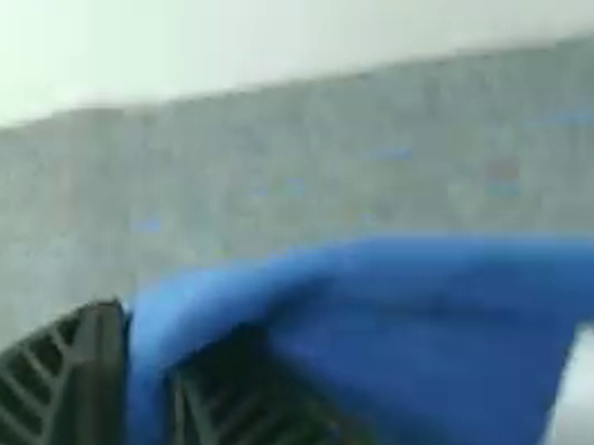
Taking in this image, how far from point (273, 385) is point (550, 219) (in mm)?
424

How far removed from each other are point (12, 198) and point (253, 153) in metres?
0.137

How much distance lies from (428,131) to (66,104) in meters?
0.220

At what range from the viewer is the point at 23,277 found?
51.5cm

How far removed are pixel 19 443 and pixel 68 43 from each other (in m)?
0.508

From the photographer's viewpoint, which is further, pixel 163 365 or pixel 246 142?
pixel 246 142

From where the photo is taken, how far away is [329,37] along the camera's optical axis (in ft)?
1.955

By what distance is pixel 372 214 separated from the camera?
0.525 meters

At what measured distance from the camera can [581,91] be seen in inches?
22.45

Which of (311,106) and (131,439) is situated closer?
(131,439)

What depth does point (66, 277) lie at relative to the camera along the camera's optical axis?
0.512 m

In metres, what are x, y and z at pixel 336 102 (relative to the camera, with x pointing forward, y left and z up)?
(0.581, -0.022, 0.069)

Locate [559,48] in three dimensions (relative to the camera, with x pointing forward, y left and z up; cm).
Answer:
(59.5, -14.9, 10.0)

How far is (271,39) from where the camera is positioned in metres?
0.592

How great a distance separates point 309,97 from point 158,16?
0.324 feet

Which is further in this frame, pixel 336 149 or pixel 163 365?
pixel 336 149

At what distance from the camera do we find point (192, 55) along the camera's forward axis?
1.951 ft

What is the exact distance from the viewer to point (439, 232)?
1.685ft

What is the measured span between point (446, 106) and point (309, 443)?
1.590 feet

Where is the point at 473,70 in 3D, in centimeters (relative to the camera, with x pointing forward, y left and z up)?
(58.8, -10.0, 8.7)

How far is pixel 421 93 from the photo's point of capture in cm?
57.9
